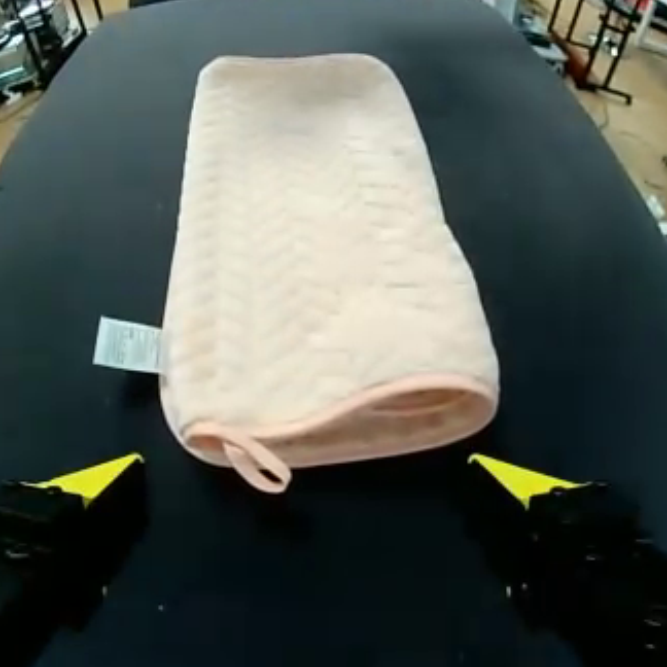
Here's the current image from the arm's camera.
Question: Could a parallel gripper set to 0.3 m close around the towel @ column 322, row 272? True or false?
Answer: True.

